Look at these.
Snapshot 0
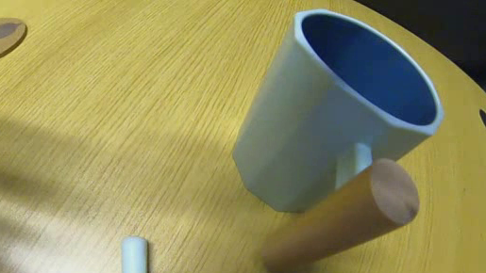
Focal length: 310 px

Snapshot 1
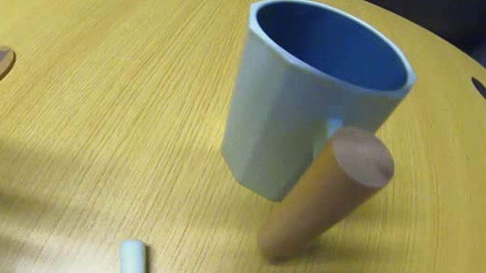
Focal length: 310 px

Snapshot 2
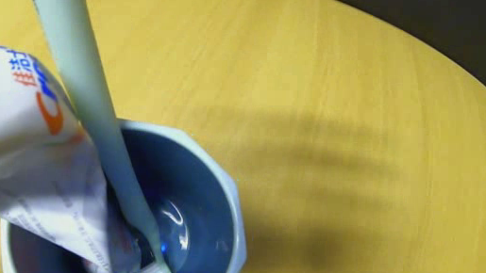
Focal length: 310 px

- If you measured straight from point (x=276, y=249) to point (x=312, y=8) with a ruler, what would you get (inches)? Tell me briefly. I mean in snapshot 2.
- Roughly 12.1 inches.
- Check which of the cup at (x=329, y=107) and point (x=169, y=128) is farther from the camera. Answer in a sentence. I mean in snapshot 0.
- Point (x=169, y=128) lies farther out.
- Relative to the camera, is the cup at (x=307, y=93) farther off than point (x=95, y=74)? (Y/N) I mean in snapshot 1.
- N
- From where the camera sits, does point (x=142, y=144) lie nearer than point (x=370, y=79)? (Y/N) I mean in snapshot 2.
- Y
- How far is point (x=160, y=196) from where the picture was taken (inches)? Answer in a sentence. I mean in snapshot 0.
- It's about 6.2 inches away.
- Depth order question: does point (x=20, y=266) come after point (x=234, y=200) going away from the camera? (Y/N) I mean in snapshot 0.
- N
